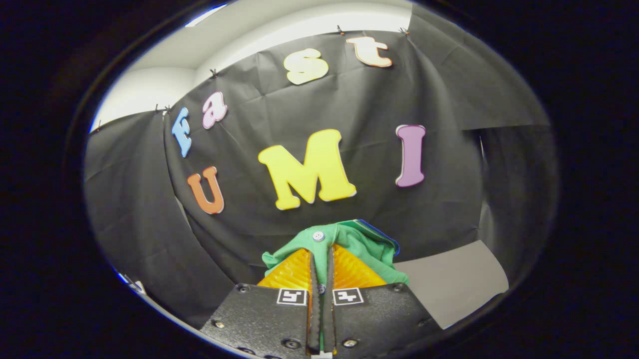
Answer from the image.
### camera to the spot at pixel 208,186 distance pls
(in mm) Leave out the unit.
746

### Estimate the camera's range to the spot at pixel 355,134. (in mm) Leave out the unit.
578

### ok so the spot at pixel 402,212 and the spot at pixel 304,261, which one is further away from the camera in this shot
spot at pixel 402,212

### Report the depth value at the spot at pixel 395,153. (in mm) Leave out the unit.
579

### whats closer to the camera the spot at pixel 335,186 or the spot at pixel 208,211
spot at pixel 335,186

